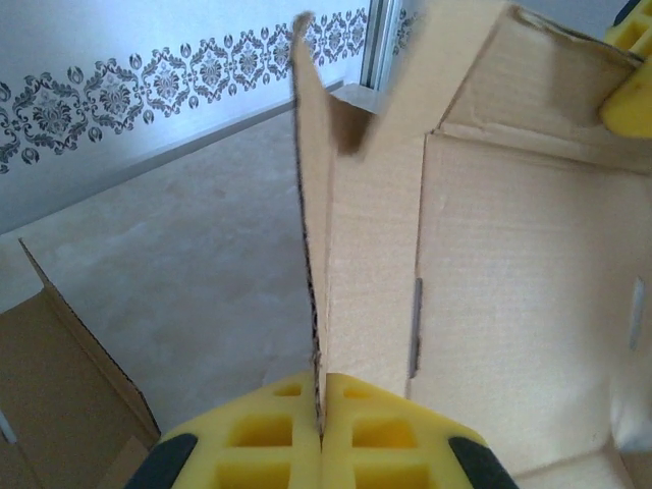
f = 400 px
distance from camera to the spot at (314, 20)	21.8 in.
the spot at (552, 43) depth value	5.1 in.
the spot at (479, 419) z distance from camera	6.8 in.
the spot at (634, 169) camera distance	7.6 in.
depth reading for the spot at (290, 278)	12.6 in.
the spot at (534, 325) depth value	7.1 in.
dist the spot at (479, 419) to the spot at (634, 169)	5.5 in.
